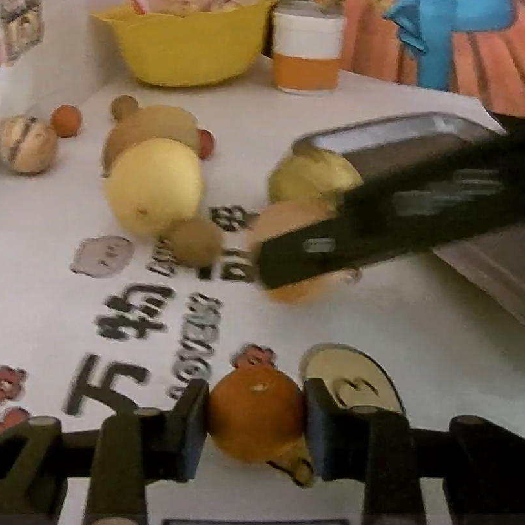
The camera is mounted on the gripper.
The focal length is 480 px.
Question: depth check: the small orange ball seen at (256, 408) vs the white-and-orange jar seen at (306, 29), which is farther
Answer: the white-and-orange jar

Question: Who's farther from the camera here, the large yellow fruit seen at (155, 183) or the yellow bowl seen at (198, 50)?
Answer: the yellow bowl

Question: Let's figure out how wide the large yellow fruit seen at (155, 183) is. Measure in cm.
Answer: 5.5 centimetres

